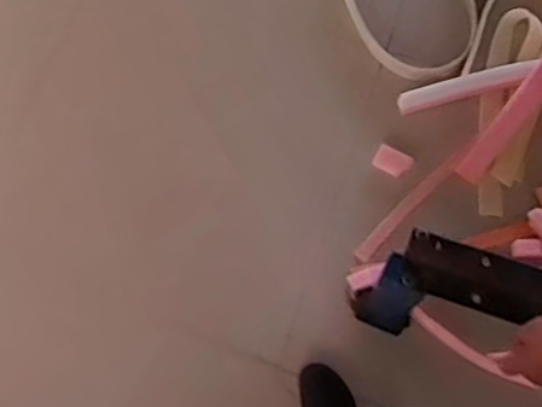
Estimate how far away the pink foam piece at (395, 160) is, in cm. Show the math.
Edges: (375, 151), (410, 169)
True size ≈ 9.0 cm
Size in the image = √((410 - 375)² + (169 - 151)²) = 39 px
Focal length ≈ 710 px
Depth = focal length · true size / size in the image = 710 · 9.0 / 39 = 163.8 cm
